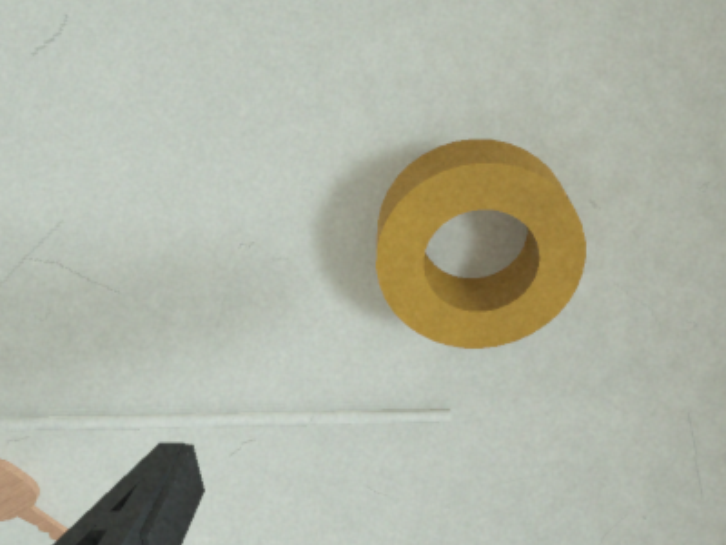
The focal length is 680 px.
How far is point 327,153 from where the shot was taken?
0.189 meters

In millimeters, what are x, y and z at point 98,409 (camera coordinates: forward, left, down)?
(238, 86, 45)

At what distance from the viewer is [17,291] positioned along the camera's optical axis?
21.6 cm

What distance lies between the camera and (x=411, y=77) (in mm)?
178

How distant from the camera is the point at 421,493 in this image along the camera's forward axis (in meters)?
0.254

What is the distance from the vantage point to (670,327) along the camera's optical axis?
214mm

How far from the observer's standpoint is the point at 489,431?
9.38 inches

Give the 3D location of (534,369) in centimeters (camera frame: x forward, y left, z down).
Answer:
(22.4, -5.8, 3.3)

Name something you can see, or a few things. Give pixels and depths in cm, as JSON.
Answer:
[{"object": "key", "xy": [0, 495], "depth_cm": 25.4}]

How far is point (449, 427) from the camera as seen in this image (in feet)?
0.780

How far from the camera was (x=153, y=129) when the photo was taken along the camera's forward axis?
0.618 feet
